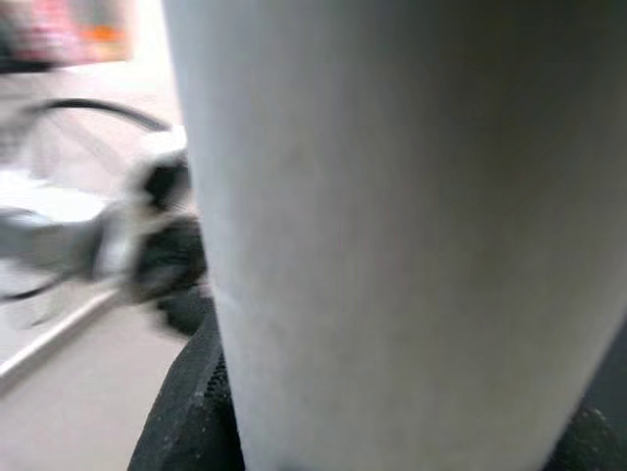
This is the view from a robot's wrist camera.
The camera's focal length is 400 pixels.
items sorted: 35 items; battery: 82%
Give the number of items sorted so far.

35 items

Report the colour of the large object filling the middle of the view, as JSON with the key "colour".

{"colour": "grey"}

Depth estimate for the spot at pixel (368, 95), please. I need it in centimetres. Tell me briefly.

It's about 4.0 centimeters away.

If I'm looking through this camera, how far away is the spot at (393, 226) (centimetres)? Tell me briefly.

4.5 centimeters from the camera.

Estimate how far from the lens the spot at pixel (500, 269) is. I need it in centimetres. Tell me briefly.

4.5 centimeters.

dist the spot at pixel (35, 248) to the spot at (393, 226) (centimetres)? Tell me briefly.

Close to 31.6 centimeters.

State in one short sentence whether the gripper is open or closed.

The gripper looks open, with its dark fingers apart on either side of a large object.

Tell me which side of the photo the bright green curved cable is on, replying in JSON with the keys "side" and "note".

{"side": "left", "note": "The curved cable is black or dark, not bright green."}

